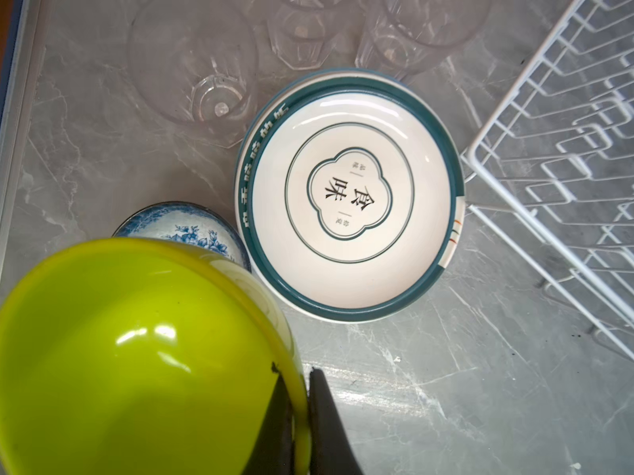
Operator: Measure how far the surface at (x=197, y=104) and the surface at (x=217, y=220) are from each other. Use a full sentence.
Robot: The distance from the surface at (x=197, y=104) to the surface at (x=217, y=220) is 0.121 metres.
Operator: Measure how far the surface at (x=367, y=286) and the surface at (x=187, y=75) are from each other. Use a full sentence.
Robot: The distance from the surface at (x=367, y=286) to the surface at (x=187, y=75) is 0.254 metres.
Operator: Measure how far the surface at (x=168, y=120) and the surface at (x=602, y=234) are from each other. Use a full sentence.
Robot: The distance from the surface at (x=168, y=120) to the surface at (x=602, y=234) is 0.478 metres.
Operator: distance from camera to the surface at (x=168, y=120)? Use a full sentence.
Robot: In camera coordinates, the surface at (x=168, y=120) has a depth of 0.249 metres.
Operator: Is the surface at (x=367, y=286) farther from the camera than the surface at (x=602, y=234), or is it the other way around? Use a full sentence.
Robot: Between the surface at (x=367, y=286) and the surface at (x=602, y=234), the greater distance from the camera belongs to the surface at (x=602, y=234).
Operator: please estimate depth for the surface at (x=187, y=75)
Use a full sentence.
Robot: Along the camera's viewing axis, the surface at (x=187, y=75) is 0.249 metres out.
